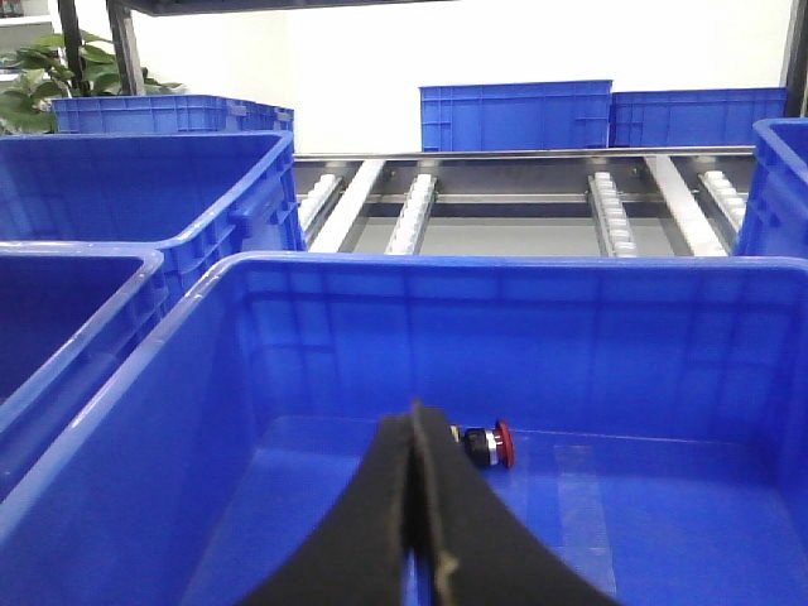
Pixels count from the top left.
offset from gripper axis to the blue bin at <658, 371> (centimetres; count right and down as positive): 19, 15
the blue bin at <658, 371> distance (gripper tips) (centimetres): 41
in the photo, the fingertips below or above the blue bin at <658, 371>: below
